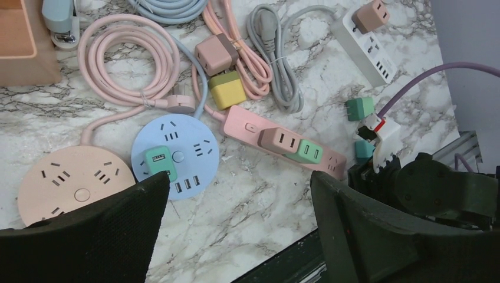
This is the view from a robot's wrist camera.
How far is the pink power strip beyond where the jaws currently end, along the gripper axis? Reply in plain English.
Around 17.0 centimetres forward.
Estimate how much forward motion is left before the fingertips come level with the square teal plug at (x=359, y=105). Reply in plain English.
I'd say 26.8 centimetres.
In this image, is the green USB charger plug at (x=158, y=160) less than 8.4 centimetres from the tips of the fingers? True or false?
false
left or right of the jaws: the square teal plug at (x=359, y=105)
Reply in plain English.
It's right for the square teal plug at (x=359, y=105).
